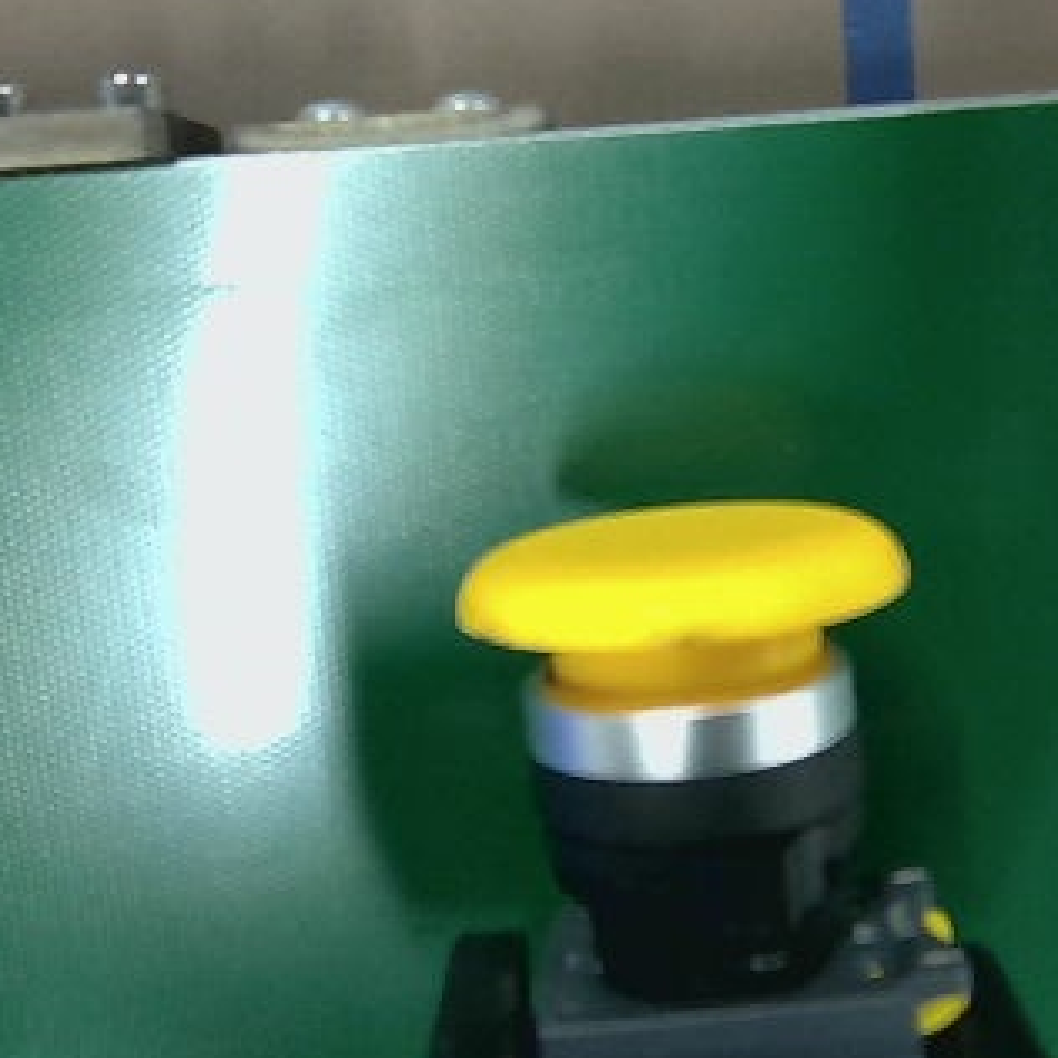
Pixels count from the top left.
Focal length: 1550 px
[request] Compute the real length of the yellow button near [671, 600].
1: 4.2 cm
2: 2.1 cm
3: 1.1 cm
4: 0.5 cm
[reply] 1: 4.2 cm
[request] What's the distance to the yellow button near [671, 600] from the camera position?
1: 13.7 cm
2: 6.4 cm
3: 3.0 cm
4: 29.3 cm
[reply] 1: 13.7 cm
